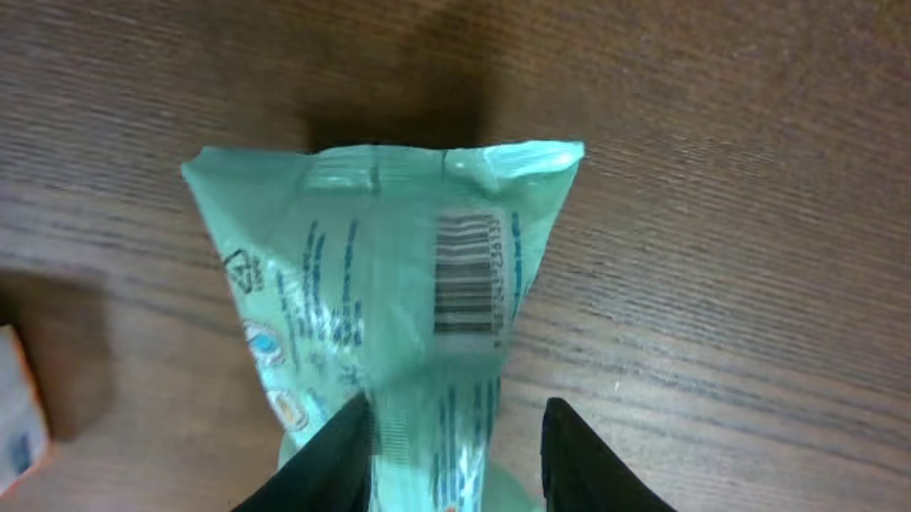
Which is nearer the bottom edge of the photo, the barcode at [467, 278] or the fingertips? the fingertips
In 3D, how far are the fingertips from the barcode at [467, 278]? 3.2 cm
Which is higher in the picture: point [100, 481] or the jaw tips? the jaw tips
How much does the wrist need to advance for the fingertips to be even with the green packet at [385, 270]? 0.5 cm
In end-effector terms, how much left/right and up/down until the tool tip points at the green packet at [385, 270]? left 1.2 cm; up 3.2 cm
